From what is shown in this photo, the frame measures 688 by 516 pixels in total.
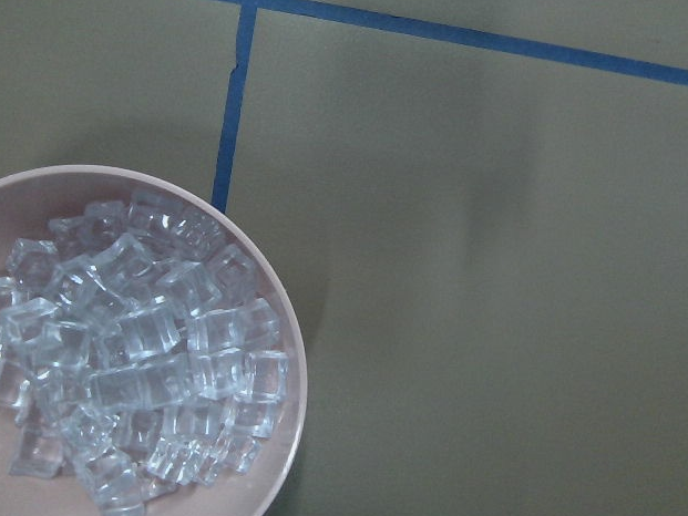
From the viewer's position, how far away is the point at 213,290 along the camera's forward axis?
0.28 meters

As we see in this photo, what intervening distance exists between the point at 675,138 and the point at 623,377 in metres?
0.16

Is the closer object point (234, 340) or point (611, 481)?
point (234, 340)

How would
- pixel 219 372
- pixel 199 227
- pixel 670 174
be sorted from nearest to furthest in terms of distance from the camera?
pixel 199 227, pixel 219 372, pixel 670 174

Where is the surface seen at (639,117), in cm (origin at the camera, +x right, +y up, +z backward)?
(19.5, 9.2, -33.6)

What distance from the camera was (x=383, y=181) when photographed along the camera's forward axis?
0.33m

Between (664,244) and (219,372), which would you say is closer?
(219,372)

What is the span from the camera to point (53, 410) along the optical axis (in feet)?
0.93

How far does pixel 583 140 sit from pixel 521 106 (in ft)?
0.15

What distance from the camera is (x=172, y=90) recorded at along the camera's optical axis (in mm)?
321

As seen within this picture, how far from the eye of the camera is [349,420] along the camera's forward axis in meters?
0.34

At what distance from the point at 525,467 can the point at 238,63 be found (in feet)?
1.07

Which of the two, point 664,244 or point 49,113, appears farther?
point 664,244

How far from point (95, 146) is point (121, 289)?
105 mm

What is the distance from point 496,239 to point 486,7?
5.89 inches

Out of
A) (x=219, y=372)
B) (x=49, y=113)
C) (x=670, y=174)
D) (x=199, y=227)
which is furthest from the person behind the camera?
(x=670, y=174)

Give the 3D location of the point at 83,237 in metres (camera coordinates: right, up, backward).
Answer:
(-0.142, 0.011, -0.280)

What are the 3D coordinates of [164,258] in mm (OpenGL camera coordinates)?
(-97, 0, -277)

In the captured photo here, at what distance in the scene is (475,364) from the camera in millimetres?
343

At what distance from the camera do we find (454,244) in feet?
1.10

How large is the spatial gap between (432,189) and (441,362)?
115 millimetres

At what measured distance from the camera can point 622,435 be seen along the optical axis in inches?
13.83

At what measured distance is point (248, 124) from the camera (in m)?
0.33
